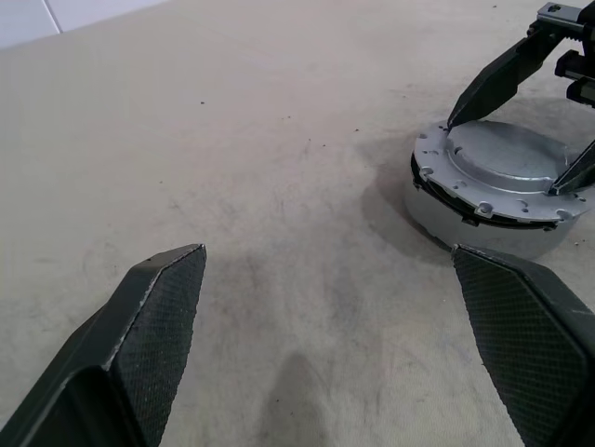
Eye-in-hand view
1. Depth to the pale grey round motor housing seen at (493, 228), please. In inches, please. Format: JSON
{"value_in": 6.8}
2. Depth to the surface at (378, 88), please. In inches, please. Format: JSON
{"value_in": 12.8}
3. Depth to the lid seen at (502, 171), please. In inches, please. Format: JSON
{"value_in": 6.9}
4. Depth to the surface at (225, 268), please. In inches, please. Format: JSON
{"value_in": 7.8}
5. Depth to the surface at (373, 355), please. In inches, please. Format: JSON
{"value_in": 6.3}
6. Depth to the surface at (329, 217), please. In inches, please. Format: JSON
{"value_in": 8.6}
